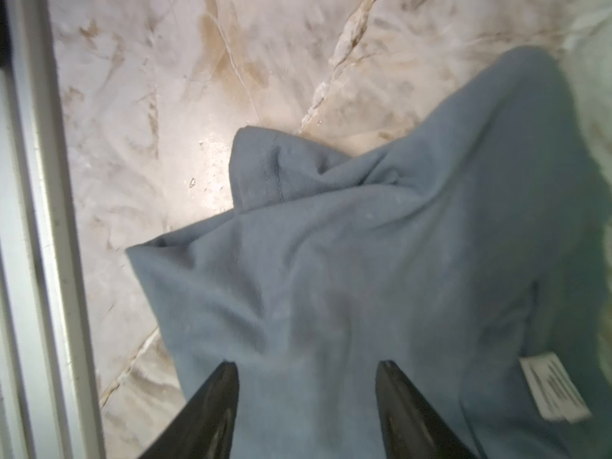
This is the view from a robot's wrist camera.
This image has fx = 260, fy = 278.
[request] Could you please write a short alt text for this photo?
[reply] A crumpled grey-blue piece of fabric lies on a marble-patterned surface in front of two dark gripper fingers.
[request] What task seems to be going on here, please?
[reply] Possibly picking up or folding fabric
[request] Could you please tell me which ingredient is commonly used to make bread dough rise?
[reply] Yeast
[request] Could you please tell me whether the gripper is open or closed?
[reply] The gripper is open, with a clear gap between its two fingers.
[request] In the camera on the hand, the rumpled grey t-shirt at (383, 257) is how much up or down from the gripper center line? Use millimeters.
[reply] 13 mm up
